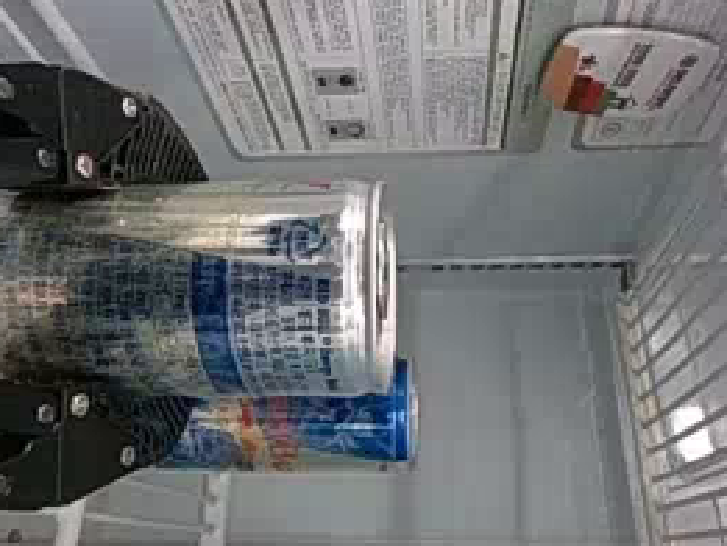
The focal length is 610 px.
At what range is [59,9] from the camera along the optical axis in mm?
248

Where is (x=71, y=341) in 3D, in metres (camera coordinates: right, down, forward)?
(-0.067, 0.016, 0.143)

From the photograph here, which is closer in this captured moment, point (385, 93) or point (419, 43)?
point (419, 43)

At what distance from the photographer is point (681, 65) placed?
0.250 meters

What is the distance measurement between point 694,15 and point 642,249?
0.186 m

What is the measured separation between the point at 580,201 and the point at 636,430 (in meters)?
0.155

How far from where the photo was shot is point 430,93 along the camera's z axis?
28.2cm

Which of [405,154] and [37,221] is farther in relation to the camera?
[405,154]

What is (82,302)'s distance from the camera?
0.142 m

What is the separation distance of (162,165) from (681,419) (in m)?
0.326

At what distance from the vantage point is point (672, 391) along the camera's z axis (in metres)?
0.357

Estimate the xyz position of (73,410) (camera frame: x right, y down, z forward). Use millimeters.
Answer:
(-62, 30, 132)

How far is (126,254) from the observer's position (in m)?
0.143

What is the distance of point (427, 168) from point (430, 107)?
50mm

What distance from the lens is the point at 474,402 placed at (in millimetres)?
425

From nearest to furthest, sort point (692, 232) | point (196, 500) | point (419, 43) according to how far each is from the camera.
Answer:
point (419, 43), point (692, 232), point (196, 500)

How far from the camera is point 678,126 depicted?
287mm

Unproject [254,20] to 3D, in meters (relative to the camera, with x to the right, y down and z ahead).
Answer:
(-0.044, -0.103, 0.251)

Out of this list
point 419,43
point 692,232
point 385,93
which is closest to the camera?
point 419,43

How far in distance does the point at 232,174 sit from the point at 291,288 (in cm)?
23.1

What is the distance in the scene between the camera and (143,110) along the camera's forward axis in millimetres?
162

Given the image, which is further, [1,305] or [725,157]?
[725,157]
